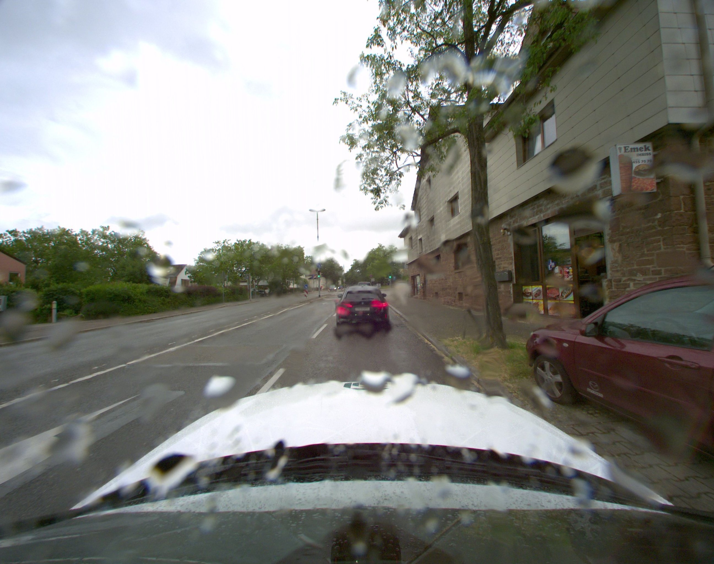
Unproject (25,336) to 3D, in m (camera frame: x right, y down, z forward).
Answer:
(-12.81, 2.11, 10.17)

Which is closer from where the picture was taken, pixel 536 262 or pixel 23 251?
pixel 536 262

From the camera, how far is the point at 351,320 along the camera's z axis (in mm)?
8709

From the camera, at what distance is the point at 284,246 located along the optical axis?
56112 millimetres

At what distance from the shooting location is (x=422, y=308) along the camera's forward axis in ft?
48.2

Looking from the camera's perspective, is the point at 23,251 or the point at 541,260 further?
the point at 23,251

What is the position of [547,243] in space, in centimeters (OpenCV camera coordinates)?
(592, -118, 854)

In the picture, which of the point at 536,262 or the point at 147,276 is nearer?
the point at 536,262

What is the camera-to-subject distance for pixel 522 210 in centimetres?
855

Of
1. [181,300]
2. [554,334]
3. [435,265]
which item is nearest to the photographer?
[554,334]

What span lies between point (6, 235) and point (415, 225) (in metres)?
73.5

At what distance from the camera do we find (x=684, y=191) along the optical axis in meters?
4.64

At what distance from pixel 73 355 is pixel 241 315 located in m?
7.91

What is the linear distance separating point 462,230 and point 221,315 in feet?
44.3

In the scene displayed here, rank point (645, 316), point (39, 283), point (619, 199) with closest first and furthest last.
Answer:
point (645, 316) < point (619, 199) < point (39, 283)

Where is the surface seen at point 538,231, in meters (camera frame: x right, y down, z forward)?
(5.38, -1.47, 8.12)

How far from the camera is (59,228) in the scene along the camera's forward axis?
53240mm

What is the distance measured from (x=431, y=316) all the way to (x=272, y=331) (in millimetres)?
6457

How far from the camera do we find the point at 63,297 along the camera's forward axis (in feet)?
51.7

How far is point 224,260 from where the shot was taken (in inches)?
2025

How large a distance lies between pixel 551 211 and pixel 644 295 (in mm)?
6110

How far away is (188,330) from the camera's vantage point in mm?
9718

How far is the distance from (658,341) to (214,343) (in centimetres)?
827
